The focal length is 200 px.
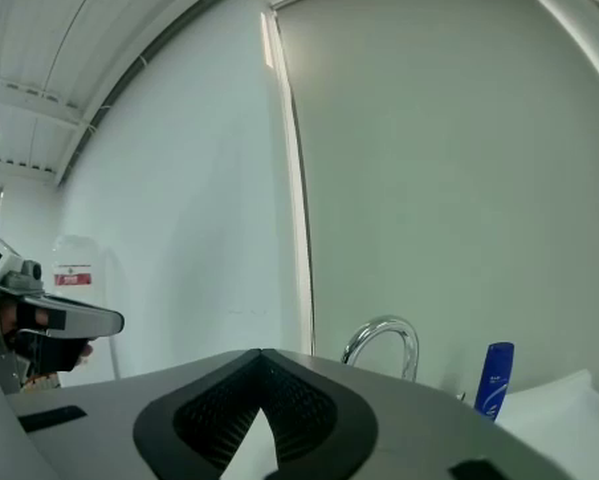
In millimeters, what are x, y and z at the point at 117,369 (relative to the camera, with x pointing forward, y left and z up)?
(671, 938, -691)

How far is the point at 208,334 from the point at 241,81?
0.81 metres

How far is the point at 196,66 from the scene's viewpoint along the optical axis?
70.0cm

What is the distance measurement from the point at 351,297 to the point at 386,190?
0.29 meters

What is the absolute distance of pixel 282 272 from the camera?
1.428 ft

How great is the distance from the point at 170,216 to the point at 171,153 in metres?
0.27

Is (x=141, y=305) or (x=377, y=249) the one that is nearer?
(x=377, y=249)

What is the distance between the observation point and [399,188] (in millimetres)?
496

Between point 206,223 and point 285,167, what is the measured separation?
27.5 cm

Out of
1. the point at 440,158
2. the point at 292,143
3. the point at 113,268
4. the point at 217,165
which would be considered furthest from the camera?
the point at 113,268

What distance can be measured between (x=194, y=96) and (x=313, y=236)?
0.76 metres

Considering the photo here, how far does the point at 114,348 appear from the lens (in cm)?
70.0

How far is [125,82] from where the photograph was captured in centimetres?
109.5

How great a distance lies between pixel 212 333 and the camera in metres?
0.48

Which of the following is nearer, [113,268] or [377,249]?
[377,249]

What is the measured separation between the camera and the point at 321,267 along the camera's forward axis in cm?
54.1

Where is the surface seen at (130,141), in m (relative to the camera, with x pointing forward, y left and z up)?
(0.857, 0.960, 0.601)

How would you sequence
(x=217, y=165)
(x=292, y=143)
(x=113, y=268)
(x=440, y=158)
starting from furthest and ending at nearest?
(x=113, y=268) > (x=292, y=143) > (x=217, y=165) > (x=440, y=158)

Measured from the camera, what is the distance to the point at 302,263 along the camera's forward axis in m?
0.55

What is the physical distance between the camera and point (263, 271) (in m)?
0.45

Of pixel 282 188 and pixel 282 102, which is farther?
pixel 282 102

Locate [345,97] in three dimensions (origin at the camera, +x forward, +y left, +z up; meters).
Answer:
(0.573, -0.158, 0.453)

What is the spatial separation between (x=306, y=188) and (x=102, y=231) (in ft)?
4.07
